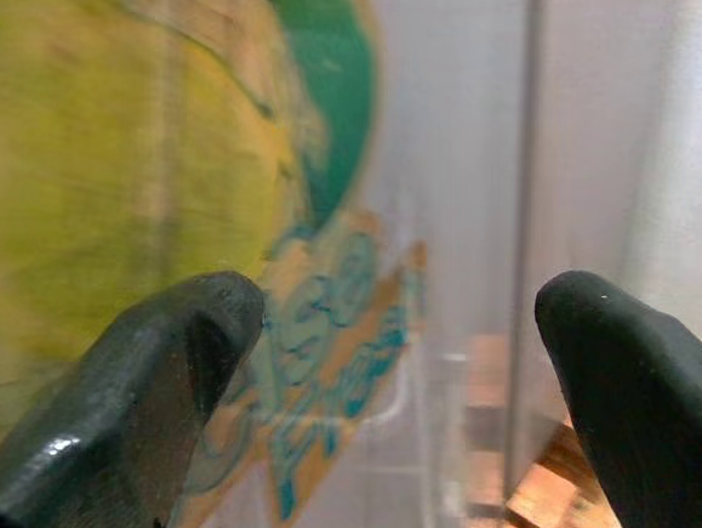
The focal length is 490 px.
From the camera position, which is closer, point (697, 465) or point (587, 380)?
point (697, 465)

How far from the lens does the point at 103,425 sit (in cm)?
5.6

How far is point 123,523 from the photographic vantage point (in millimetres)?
62

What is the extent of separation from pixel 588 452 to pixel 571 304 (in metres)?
0.027

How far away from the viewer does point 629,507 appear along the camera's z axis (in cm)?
7.4

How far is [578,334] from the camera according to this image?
84 millimetres

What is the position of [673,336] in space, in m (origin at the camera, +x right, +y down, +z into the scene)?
(0.045, 0.010, 0.069)

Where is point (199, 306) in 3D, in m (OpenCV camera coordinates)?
(-0.024, 0.007, 0.078)

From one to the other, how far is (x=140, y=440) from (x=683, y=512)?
69 mm

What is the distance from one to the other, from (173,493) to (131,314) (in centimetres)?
2.9

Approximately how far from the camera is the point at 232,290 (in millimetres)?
90

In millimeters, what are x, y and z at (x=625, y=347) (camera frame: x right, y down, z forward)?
(40, 12, 72)

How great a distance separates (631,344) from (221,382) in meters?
0.068

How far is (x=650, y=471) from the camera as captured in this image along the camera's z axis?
67 mm

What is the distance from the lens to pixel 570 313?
87mm

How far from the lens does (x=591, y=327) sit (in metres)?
0.081

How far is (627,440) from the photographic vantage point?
0.073 metres

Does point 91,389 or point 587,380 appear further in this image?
point 587,380

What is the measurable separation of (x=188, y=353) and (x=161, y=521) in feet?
0.081
